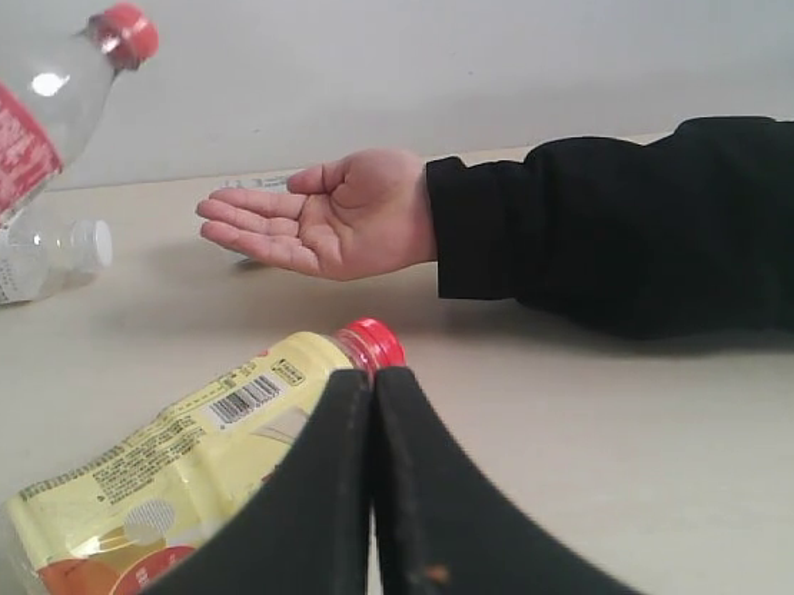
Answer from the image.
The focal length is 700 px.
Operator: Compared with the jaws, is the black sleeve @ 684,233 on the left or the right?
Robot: right
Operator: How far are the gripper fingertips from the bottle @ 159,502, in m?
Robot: roughly 0.134 m
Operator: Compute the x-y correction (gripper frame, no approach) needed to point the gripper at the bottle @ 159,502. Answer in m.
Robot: 0.065 m left / 0.086 m down
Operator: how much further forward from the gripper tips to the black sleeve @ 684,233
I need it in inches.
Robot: roughly 9.0 in
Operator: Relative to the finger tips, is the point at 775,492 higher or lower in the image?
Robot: lower
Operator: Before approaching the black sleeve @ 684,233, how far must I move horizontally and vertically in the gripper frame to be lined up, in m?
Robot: 0.162 m right / 0.055 m down
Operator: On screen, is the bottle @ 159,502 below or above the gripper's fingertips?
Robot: below
